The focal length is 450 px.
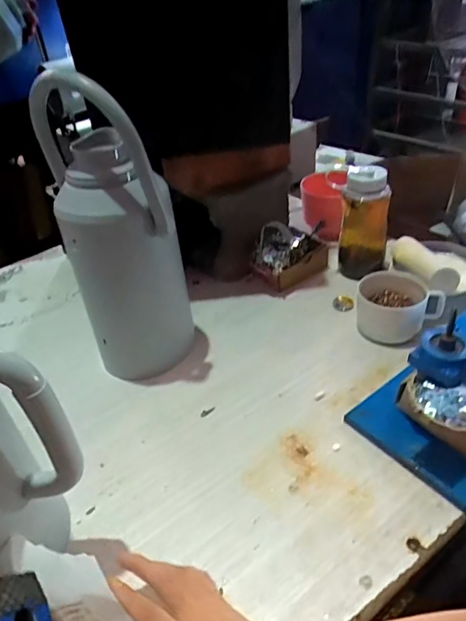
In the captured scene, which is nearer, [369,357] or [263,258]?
[369,357]

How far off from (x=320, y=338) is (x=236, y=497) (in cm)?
33.8

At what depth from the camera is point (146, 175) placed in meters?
0.54

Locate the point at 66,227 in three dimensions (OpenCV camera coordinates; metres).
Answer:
(-0.219, -0.108, 0.593)

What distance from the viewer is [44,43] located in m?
1.57

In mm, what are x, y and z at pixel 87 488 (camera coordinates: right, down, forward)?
(-185, 226, 574)

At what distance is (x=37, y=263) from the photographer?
3.523 feet

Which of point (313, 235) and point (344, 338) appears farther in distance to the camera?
point (313, 235)

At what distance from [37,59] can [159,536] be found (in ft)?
5.64

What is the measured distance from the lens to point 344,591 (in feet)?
1.49

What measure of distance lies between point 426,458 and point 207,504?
0.906ft

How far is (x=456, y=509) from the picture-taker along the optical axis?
50.8 centimetres

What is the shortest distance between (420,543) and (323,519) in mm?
104

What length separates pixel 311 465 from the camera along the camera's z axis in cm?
57.5

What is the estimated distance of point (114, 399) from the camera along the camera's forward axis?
2.300ft

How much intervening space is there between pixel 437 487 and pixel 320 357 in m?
0.27

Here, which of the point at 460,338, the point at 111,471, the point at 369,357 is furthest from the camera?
the point at 369,357

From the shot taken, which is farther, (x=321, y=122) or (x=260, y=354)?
(x=321, y=122)

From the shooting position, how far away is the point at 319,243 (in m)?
0.95

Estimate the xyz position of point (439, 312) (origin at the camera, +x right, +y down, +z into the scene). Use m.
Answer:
(0.341, 0.003, 0.747)

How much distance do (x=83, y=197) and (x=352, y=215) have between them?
1.646 feet

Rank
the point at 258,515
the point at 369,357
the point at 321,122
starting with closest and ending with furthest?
the point at 258,515 → the point at 369,357 → the point at 321,122

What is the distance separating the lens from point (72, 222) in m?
0.58
